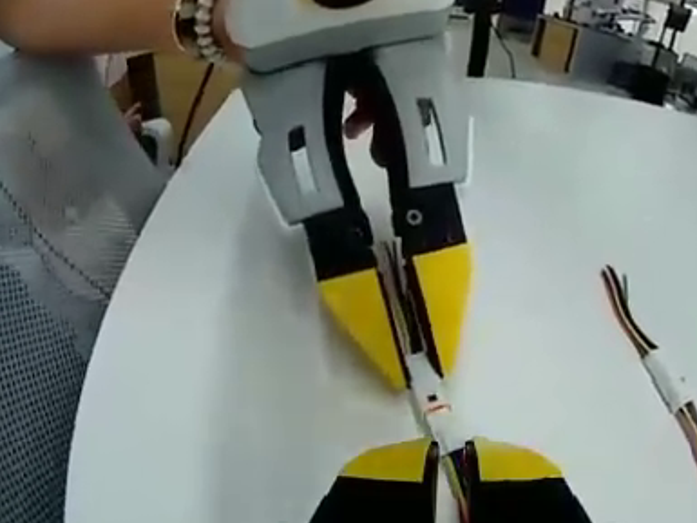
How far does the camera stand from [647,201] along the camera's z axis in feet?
0.80

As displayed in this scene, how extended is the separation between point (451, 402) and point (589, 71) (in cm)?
484.0

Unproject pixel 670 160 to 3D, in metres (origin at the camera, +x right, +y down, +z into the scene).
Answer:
(0.365, -0.127, 0.317)

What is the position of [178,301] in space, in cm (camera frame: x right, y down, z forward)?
(-9.3, 2.0, 19.1)

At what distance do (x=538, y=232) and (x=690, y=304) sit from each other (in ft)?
0.36

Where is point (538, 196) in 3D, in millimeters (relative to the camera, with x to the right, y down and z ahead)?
(135, -49, 249)

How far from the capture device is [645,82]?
3009 mm

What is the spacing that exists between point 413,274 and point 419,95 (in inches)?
2.55

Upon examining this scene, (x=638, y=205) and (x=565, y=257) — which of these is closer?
(x=565, y=257)

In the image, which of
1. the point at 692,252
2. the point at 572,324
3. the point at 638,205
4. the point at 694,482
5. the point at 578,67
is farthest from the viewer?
the point at 578,67

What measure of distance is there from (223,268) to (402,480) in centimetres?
15.8

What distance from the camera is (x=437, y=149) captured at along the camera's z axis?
129 mm

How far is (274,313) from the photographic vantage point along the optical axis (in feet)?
0.59

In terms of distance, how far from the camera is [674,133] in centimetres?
40.6

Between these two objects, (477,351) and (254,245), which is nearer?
(477,351)

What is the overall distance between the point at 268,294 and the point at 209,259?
5.1cm

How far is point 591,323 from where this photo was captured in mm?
160

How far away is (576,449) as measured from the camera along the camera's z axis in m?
0.11

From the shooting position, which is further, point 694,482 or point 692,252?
point 692,252

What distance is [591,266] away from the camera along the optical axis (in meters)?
0.19

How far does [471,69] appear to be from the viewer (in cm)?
67.0

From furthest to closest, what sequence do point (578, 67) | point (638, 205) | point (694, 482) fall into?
point (578, 67)
point (638, 205)
point (694, 482)

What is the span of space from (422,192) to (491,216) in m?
0.12
